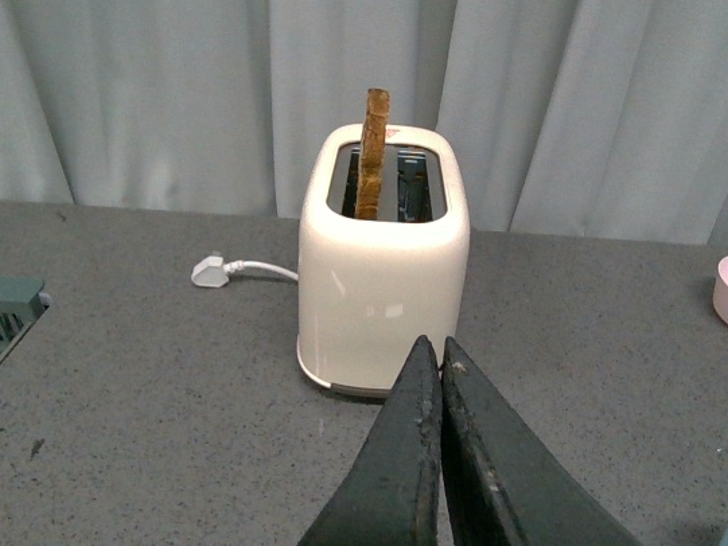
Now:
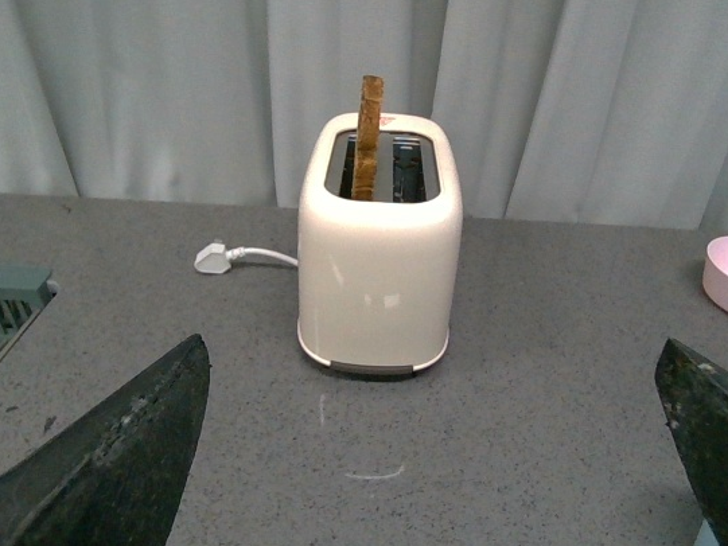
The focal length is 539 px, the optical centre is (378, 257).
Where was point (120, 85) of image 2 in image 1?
[117, 91]
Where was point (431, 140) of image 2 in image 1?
[437, 154]
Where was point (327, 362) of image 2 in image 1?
[327, 384]
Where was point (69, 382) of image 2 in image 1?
[59, 402]
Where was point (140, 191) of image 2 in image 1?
[137, 199]
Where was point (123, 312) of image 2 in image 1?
[116, 327]
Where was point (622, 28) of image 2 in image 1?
[633, 40]
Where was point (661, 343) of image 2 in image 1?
[671, 366]
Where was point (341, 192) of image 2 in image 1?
[344, 209]
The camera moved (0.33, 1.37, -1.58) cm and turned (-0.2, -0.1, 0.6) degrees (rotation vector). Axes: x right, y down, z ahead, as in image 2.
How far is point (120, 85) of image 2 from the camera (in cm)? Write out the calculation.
Match in image 1: (117, 91)
Lens distortion: small
Without the rotation = (117, 91) rotated by (0.2, 0.1, -0.6) degrees = (116, 92)
Disparity in y = 92 - 85 = 7 px, too small to triangulate
Depth by eye: about 63.8 cm
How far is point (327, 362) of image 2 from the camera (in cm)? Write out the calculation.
Match in image 1: (327, 384)
Lens distortion: small
Without the rotation = (327, 384) rotated by (0.2, 0.1, -0.6) degrees = (329, 383)
Disparity in y = 383 - 362 = 21 px
Pixels from centre = 383 - 257 = 126 px
Depth = (focal length * move down - pixels from centre * move ahead) / disparity = (539 * 1.37 - 126 * (-1.58)) / 21 = (738.43 - (-199.08)) / 21 = 937.51 / 21 = 44.6 cm
